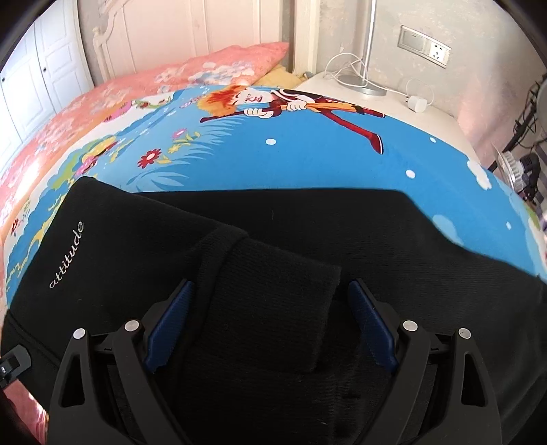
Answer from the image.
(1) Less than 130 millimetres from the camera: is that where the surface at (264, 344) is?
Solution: yes
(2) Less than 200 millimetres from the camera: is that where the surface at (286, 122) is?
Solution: no
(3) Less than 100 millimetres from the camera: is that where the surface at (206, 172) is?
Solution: no
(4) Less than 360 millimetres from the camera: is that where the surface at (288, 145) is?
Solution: yes
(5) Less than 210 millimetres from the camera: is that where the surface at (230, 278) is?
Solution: yes
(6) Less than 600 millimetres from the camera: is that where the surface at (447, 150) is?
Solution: yes
